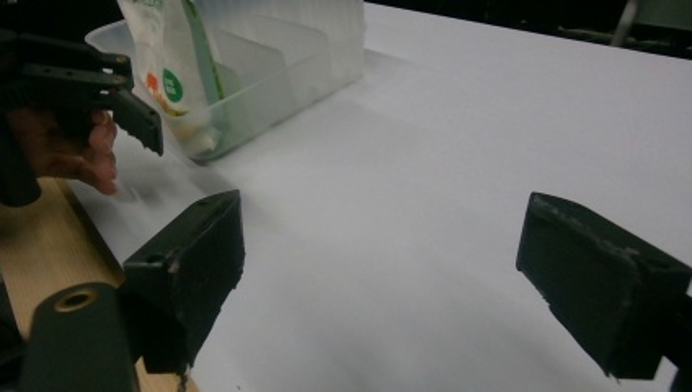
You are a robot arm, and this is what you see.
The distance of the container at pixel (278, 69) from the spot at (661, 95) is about 14 inches.
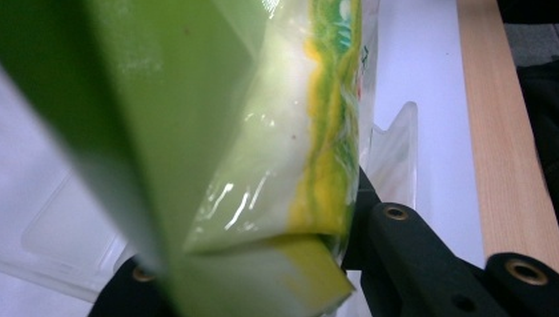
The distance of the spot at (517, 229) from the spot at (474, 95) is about 6 inches.
